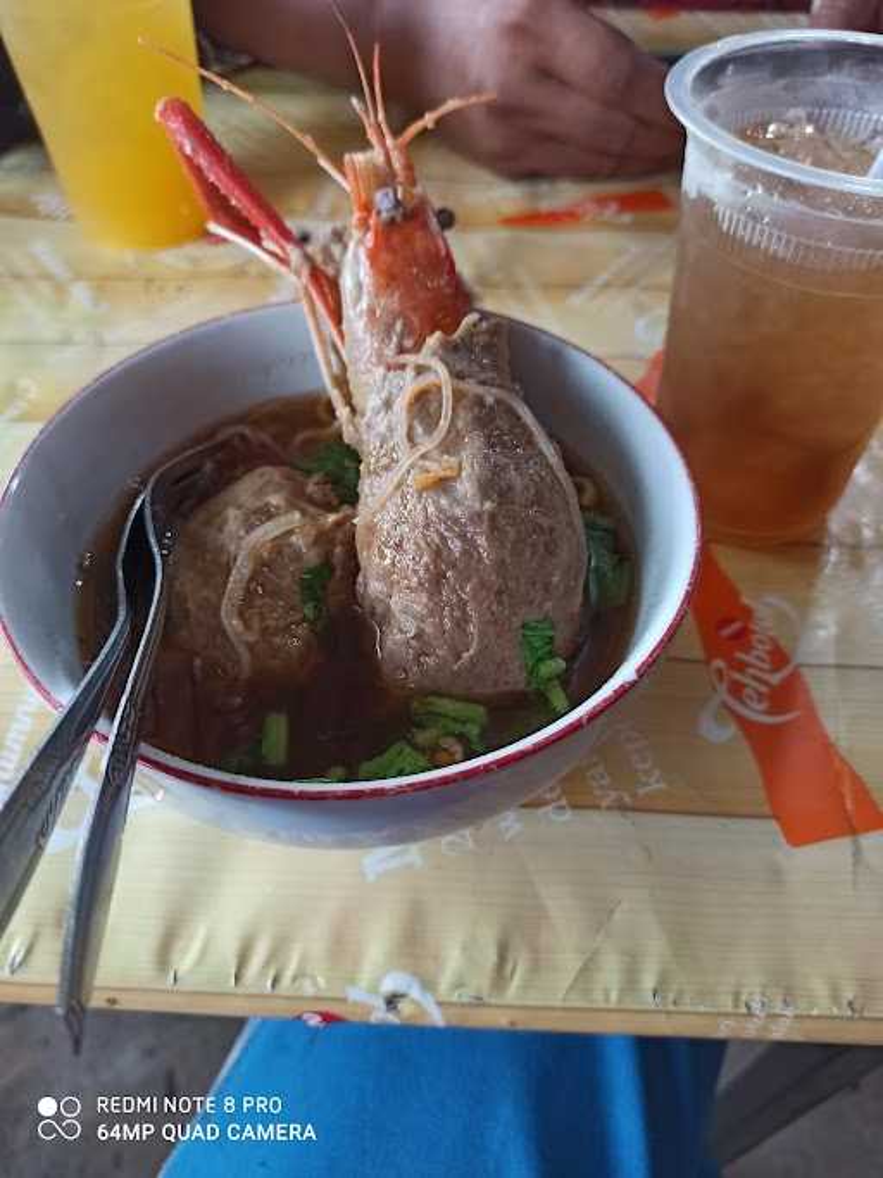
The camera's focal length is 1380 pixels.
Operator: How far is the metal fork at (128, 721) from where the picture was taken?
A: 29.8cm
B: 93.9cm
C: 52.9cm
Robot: A
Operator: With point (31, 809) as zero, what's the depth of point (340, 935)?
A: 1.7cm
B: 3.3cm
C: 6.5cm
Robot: C
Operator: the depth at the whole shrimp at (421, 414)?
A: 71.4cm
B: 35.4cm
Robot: B
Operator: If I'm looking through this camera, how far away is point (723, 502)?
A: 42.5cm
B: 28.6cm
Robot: A
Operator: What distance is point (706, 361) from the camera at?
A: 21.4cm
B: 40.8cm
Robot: B
